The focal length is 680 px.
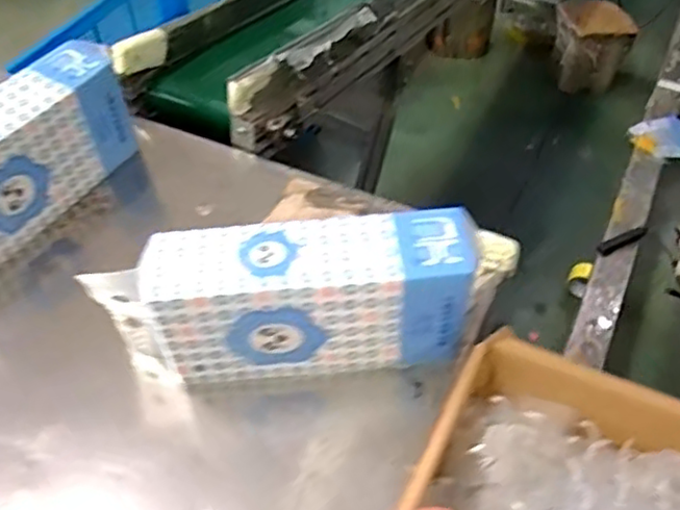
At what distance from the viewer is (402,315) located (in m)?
0.703

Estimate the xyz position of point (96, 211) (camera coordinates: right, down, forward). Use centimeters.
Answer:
(-35.9, -6.4, 99.7)

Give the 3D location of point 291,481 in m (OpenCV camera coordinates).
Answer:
(-0.051, 0.234, 0.707)

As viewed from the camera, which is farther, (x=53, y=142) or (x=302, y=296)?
(x=53, y=142)

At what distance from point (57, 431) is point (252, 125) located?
0.515 m

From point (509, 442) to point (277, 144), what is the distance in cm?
61.1

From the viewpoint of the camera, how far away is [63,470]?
0.732 metres

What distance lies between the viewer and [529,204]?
2470mm

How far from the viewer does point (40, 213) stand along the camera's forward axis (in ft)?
3.106

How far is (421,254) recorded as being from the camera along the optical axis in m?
0.680

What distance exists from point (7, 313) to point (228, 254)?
1.404 ft

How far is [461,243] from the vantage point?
0.687 meters

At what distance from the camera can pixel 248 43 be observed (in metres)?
1.302

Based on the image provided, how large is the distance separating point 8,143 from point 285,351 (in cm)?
44.9

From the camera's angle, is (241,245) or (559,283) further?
(559,283)

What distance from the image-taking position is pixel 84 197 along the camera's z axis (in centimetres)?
100.3

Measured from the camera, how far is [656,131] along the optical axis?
2.428 metres

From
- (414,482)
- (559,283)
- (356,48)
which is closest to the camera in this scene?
(414,482)

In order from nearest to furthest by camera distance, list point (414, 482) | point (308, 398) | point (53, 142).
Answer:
point (414, 482) → point (308, 398) → point (53, 142)

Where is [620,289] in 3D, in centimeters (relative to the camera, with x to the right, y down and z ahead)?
(75.4, 9.4, 183.5)

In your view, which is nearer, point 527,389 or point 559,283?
point 527,389

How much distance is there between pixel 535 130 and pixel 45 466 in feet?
7.632

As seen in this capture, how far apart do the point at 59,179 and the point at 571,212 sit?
6.630 ft
